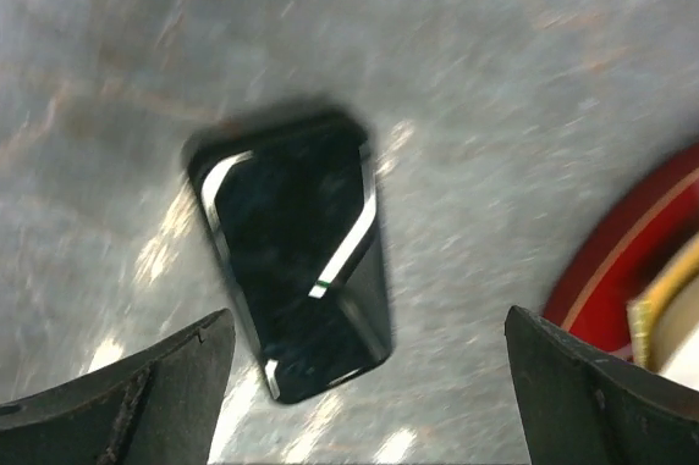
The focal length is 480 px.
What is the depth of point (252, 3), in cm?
16.1
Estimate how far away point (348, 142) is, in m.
0.20
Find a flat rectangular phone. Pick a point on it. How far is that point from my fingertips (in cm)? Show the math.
Where the fingertips would meet: pixel (369, 319), depth ≈ 14.9 cm
Flat rectangular phone: pixel (295, 252), depth ≈ 21.6 cm
Forward = object depth - fingertip depth = 21.6 - 14.9 = 6.7 cm
Right of the fingertips ≈ -3.4 cm
Down from the fingertips ≈ -2.2 cm
Total distance = √(forward² + right² + down²) = √(6.7² + (-3.4)² + (-2.2)²) = 7.8 cm
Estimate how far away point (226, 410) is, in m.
0.26
